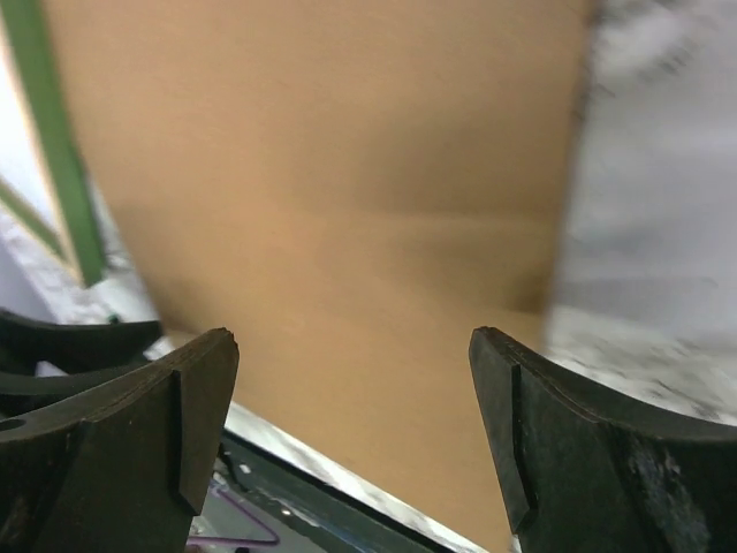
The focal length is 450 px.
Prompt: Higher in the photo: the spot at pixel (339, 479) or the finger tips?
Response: the finger tips

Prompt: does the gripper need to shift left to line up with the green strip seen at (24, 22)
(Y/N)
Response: Y

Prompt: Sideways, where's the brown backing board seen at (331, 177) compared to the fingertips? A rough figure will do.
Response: 10mm to the left

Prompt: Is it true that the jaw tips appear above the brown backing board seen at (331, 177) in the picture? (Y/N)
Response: N

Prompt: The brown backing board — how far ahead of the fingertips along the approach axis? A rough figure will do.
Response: approximately 66mm

